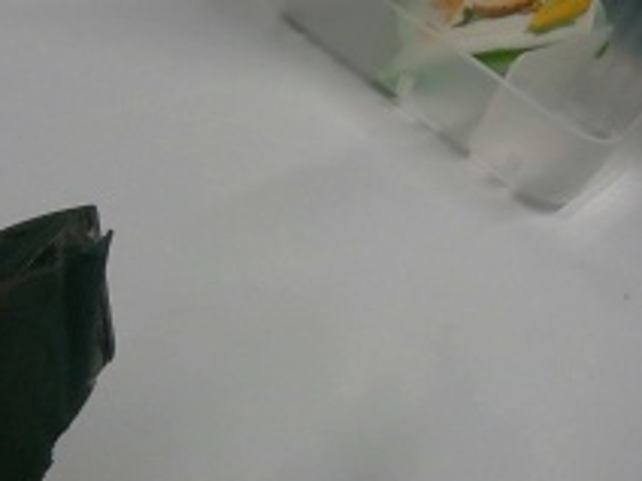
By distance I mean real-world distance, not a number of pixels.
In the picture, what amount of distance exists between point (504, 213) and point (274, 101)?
0.425ft

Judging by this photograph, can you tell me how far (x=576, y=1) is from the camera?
0.343 m

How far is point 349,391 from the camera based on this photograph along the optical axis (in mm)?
224

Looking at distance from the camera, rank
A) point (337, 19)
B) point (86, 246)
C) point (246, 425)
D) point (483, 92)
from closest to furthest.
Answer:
point (86, 246) < point (246, 425) < point (483, 92) < point (337, 19)

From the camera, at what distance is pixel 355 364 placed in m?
0.232

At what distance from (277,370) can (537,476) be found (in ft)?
0.309

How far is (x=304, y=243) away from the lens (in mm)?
268

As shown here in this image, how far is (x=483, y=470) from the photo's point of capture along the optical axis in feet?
0.707

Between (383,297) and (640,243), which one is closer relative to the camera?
(383,297)

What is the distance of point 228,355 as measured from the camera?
221mm

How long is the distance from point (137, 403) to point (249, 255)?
0.075 metres

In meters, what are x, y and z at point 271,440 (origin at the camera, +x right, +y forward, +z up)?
(-0.015, 0.204, -0.060)

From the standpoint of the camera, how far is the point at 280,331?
0.768 ft

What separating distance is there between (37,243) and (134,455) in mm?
128

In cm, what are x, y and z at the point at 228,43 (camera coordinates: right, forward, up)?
(-5.1, 36.4, 10.9)

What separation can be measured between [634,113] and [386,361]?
26.6 cm

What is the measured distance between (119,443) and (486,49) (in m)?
0.264

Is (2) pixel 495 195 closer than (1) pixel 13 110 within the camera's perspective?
No

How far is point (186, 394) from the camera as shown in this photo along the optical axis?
207mm

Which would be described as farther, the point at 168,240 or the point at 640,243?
the point at 640,243

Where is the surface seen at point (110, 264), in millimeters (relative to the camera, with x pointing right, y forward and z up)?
(-73, 235, -8)

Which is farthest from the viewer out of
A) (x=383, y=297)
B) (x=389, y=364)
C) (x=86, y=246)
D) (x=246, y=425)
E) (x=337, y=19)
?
(x=337, y=19)

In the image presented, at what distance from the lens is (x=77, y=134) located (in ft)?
0.907
